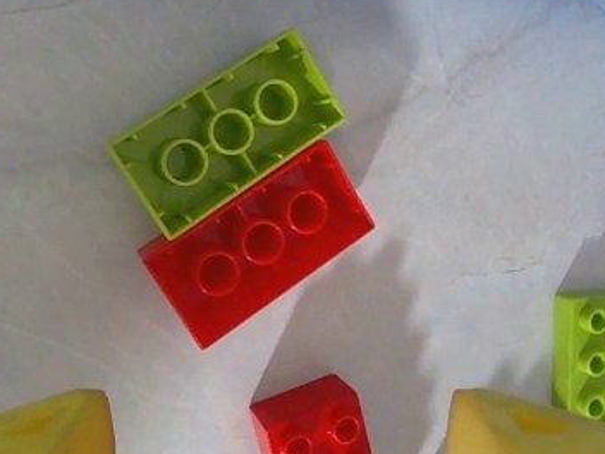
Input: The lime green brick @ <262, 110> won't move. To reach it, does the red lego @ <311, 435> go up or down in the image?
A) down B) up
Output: B)
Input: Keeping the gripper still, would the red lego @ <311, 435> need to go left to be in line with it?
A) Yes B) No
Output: A)
